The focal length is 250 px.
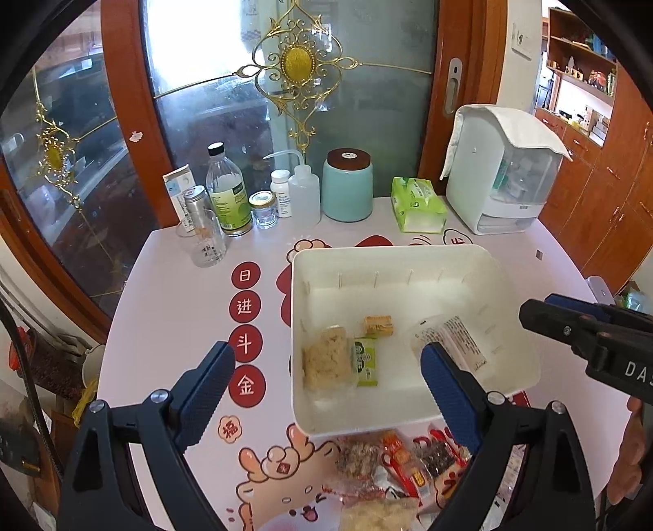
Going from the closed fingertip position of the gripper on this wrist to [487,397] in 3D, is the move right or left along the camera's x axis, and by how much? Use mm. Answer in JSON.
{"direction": "right", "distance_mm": 56}

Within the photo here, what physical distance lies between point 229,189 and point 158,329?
0.285 meters

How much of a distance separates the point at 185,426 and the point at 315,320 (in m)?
0.323

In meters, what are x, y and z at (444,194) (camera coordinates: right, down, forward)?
(0.328, -0.226, 0.610)

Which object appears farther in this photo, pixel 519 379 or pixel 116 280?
pixel 116 280

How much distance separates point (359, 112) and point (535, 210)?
1.570 ft

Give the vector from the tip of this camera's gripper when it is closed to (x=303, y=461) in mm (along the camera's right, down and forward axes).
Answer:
(-27, 195, 120)

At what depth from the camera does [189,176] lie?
1.517 ft

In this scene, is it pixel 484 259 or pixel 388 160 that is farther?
pixel 388 160

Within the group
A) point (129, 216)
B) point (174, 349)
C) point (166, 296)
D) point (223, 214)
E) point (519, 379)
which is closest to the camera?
point (519, 379)

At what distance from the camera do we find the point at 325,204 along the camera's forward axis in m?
0.518

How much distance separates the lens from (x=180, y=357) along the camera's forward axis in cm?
33.8

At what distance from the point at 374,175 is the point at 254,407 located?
569mm

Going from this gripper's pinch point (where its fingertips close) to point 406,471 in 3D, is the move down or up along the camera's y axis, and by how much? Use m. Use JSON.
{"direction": "down", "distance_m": 0.191}

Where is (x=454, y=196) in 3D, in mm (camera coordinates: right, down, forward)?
(313, -193, 526)

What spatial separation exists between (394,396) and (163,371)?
350 millimetres

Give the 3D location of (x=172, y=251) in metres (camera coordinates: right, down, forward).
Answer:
(-0.342, -0.057, 0.490)

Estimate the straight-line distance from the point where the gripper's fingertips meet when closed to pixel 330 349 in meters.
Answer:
0.194

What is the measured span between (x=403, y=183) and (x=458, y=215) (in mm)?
157

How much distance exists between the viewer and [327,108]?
17.35 inches

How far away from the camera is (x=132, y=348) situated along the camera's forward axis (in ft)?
1.115

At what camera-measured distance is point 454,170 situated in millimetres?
494

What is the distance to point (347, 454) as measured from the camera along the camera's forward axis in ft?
0.769

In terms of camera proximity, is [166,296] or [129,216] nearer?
[166,296]

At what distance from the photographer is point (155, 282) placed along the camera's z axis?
436 millimetres

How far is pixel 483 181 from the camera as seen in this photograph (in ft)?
1.351

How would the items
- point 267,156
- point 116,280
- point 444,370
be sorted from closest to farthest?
point 444,370 < point 267,156 < point 116,280
